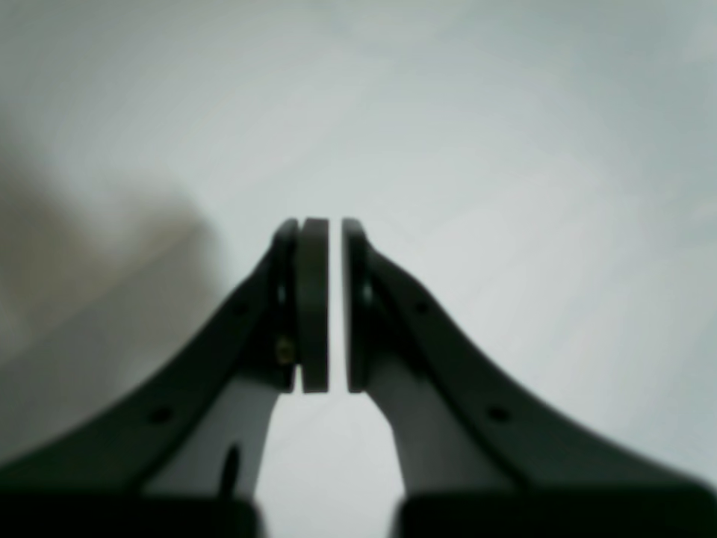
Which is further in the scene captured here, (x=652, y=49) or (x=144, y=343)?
(x=652, y=49)

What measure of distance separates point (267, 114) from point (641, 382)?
263 mm

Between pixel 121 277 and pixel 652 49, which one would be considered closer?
pixel 121 277

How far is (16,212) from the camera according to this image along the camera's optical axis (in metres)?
0.218

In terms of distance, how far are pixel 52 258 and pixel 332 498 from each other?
194 millimetres

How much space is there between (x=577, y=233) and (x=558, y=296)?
0.043 meters

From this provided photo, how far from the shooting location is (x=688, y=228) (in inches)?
10.27

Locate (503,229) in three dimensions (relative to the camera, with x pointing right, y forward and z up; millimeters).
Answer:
(84, 247, 24)

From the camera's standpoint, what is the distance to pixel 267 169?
24.3 cm

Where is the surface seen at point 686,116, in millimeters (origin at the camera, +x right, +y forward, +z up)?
(220, 289, 103)

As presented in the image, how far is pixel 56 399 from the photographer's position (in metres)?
0.193

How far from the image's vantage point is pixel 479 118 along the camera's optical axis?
0.270 m

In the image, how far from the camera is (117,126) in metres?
0.241

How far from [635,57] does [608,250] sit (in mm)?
156

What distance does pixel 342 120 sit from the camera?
25.8cm

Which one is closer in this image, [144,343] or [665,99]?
[144,343]

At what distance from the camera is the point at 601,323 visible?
23.6cm

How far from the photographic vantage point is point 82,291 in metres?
0.210

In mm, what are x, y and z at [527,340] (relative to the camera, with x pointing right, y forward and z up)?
(91, 228, -39)

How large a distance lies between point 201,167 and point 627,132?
0.898 ft

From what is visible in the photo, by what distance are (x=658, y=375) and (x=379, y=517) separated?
16.7cm
